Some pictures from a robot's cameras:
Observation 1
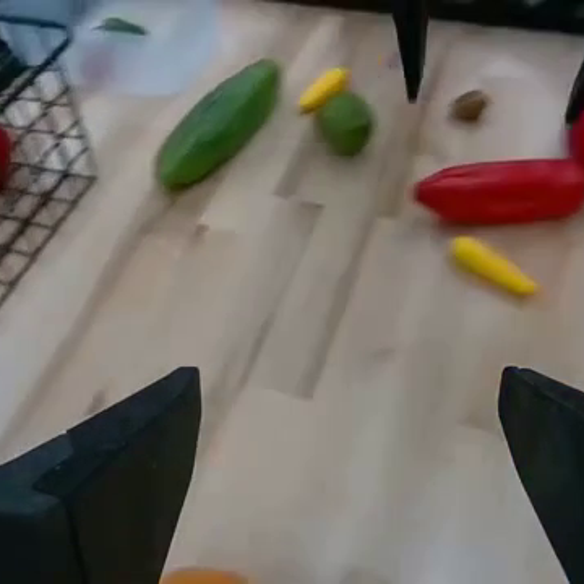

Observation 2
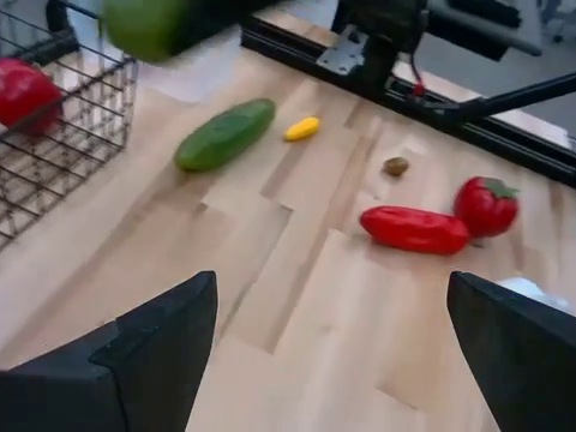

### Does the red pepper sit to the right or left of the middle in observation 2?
right

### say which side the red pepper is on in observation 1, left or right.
right

